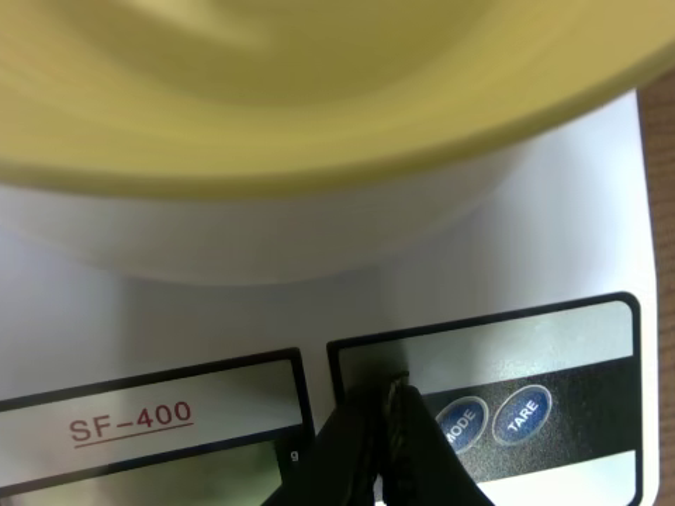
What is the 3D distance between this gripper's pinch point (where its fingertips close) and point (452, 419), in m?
0.02

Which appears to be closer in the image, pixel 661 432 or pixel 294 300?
pixel 294 300

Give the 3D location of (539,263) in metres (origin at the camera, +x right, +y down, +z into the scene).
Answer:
(0.042, 0.002, 0.091)

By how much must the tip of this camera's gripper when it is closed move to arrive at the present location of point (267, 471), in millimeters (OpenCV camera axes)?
(-23, 11, 0)

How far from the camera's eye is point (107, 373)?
9.0 cm

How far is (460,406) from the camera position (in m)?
0.10

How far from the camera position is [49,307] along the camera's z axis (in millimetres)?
88

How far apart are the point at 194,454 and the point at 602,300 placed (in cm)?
9.0

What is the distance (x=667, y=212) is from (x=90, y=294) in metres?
0.14

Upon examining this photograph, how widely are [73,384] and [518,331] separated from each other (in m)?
0.09

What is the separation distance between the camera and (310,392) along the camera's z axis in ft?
0.30

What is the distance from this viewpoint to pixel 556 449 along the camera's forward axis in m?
0.10

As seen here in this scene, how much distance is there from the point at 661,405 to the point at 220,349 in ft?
0.38

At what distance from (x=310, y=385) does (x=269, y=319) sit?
0.02 meters

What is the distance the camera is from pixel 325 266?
0.294ft

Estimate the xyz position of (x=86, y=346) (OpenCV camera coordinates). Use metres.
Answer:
(-0.046, 0.017, 0.089)

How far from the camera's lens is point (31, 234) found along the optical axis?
0.09 metres

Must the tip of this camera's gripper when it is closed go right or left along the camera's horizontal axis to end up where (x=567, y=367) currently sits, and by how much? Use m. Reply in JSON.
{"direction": "right", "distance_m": 0.041}

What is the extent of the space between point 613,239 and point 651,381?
0.04m

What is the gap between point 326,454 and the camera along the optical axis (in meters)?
0.07

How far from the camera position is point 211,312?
0.294 feet

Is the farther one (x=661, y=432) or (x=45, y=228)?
(x=661, y=432)

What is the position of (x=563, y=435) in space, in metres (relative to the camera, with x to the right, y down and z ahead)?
(0.050, 0.041, 0.097)

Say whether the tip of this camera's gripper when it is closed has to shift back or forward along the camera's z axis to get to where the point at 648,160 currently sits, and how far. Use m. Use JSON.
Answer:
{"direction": "forward", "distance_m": 0.018}
